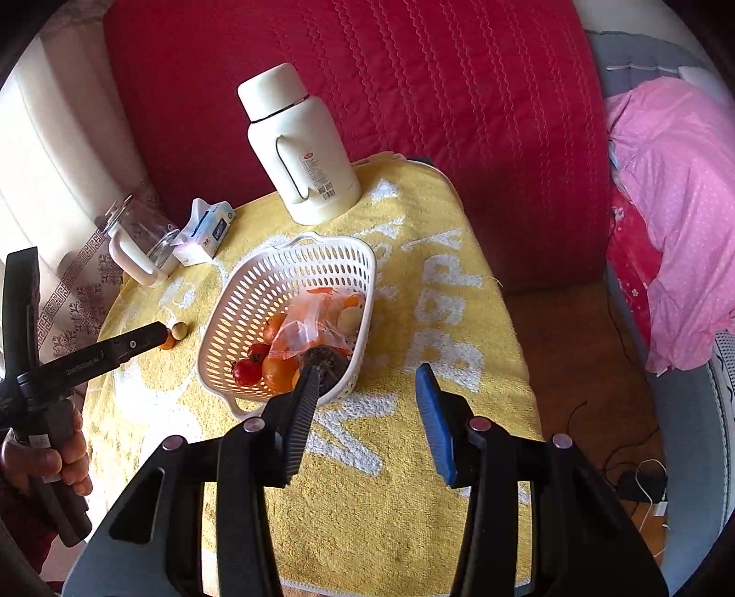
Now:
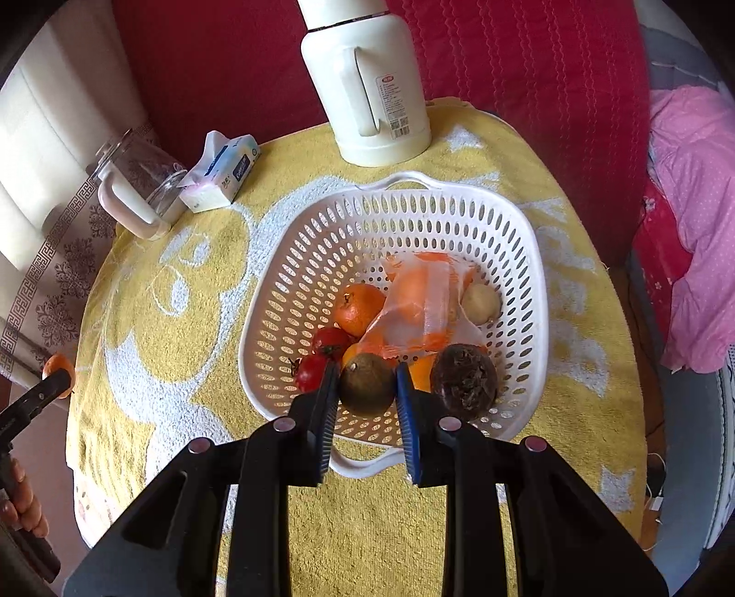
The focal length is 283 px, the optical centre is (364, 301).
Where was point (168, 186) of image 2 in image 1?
[164, 243]
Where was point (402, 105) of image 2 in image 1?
[324, 174]
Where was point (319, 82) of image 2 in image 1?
[263, 163]
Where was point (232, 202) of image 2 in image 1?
[213, 258]
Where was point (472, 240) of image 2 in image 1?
[354, 275]
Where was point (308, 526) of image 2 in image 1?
hidden
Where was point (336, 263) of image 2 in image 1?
[270, 301]
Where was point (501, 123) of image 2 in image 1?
[426, 169]
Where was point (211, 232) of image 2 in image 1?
[196, 282]
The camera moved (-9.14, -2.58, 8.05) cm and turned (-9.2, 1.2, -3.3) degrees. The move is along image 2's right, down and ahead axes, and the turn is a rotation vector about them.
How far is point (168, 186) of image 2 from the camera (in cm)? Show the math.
In image 1: (164, 243)
Lens distortion: too large to triangulate
Depth ≈ 40.8 cm
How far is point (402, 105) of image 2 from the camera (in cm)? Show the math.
In image 1: (324, 174)
Lens distortion: too large to triangulate
Depth ≈ 25.0 cm
